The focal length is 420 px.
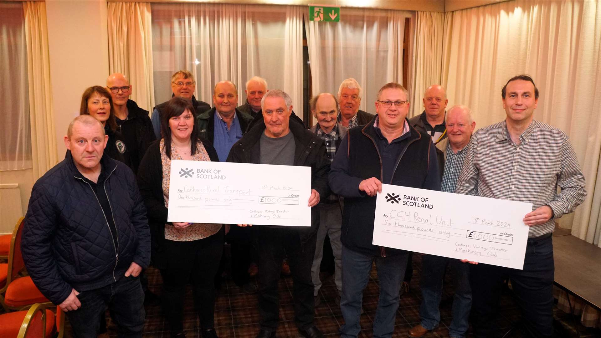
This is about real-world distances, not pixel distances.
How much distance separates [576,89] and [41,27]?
5.81 meters

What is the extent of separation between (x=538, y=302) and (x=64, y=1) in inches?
206

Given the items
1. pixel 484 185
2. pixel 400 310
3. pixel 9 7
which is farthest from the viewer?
pixel 9 7

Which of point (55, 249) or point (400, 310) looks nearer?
point (55, 249)

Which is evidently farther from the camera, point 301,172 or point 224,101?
point 224,101

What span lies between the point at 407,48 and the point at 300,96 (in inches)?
66.2

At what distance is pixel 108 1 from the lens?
16.5ft

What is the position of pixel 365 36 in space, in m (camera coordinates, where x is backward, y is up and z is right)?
(-5.68, 1.80, 0.88)

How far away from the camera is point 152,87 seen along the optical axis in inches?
208

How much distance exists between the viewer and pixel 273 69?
18.4ft

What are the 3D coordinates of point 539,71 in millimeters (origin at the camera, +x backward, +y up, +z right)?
(-4418, 1034, 2529)

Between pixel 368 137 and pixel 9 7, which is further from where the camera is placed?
pixel 9 7

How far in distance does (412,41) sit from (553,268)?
417 cm

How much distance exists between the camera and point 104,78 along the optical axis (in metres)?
4.82

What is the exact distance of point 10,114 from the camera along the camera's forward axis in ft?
16.7

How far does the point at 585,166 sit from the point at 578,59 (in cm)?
101

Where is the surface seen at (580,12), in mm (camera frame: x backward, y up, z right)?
(-4027, 1509, 2695)

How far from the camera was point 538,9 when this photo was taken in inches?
176

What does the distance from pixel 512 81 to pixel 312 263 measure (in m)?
1.90

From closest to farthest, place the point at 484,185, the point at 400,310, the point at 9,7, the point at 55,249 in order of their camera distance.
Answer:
the point at 55,249, the point at 484,185, the point at 400,310, the point at 9,7

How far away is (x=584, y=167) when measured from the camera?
3814 mm

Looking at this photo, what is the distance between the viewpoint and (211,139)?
3.46 metres

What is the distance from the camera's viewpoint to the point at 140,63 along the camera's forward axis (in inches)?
204
